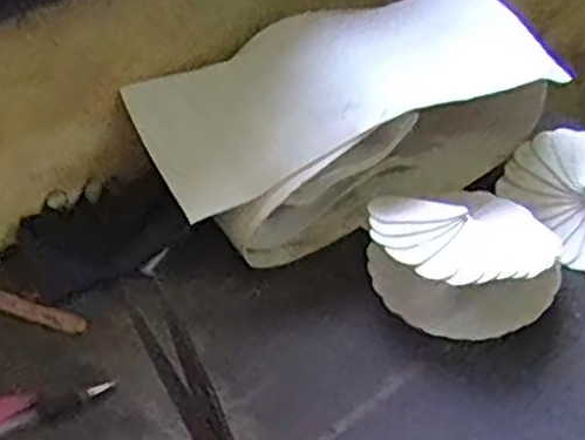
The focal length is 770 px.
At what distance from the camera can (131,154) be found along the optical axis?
2.128 ft

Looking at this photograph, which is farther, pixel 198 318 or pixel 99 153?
pixel 99 153

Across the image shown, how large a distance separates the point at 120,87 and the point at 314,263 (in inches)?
8.19

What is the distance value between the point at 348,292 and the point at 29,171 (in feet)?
0.88

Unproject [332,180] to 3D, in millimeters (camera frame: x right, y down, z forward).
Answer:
(31, -31, 607)

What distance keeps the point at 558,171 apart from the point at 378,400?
0.876 feet

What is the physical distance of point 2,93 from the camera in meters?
0.55

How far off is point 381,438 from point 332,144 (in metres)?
0.21

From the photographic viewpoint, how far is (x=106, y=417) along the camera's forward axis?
498 millimetres

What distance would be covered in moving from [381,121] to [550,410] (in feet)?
0.75

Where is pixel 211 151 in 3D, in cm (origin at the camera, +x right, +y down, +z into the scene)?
(-6.2, -5.2, 59.2)

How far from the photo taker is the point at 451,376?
1.747ft

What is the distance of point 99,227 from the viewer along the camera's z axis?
0.63m

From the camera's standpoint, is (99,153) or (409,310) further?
(99,153)

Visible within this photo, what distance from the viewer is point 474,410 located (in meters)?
0.52

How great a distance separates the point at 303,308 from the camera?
581mm

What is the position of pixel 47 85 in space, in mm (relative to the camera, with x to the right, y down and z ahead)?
(-183, -101, 570)

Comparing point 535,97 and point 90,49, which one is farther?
point 535,97

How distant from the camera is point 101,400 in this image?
0.51 meters

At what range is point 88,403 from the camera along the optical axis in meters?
0.50

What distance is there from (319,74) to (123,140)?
0.556ft
